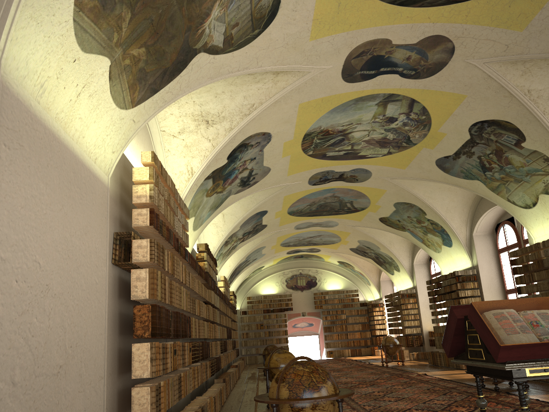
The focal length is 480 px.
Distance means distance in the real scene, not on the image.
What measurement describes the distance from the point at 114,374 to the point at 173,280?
2762mm

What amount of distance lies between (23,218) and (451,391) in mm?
11615

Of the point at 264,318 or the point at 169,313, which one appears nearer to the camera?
the point at 169,313

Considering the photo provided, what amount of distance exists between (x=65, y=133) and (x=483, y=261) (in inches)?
705

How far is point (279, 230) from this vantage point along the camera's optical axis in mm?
25283

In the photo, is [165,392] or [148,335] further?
[165,392]

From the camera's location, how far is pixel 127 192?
8501 mm

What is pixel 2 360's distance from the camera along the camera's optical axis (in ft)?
12.8

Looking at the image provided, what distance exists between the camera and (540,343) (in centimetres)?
554

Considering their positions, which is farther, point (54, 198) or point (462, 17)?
point (462, 17)

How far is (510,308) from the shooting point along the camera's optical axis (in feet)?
20.0

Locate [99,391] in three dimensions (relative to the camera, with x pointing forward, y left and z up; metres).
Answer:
(6.17, 2.27, -2.29)

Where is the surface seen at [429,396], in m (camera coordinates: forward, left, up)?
(11.78, -3.83, -4.49)

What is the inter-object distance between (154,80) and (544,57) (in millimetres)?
8037

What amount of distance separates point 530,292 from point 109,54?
13440 mm

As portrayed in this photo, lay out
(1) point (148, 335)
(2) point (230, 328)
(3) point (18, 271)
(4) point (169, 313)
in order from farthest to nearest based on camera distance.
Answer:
(2) point (230, 328)
(4) point (169, 313)
(1) point (148, 335)
(3) point (18, 271)

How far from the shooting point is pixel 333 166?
17016 mm

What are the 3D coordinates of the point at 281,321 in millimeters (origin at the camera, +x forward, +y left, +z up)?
(35163, -496, -7843)

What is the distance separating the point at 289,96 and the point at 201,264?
258 inches

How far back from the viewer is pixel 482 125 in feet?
42.3

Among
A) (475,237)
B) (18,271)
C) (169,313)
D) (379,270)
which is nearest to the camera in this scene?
(18,271)

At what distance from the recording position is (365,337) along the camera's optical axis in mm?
35052

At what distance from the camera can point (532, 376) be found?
225 inches
